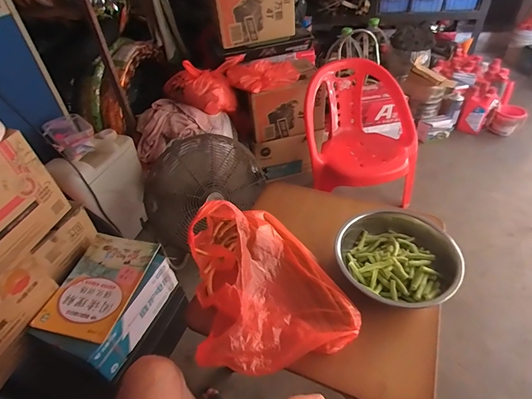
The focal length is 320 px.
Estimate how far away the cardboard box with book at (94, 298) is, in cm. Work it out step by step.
Opposite edges: (148, 242), (72, 354)
Physical size ≈ 38.3 cm
Size in pixels = √((148 − 72)² + (354 − 242)²) = 135 px
Depth = focal length × physical size ÷ size in pixels = 320 × 38.3 ÷ 135 = 90.8 cm
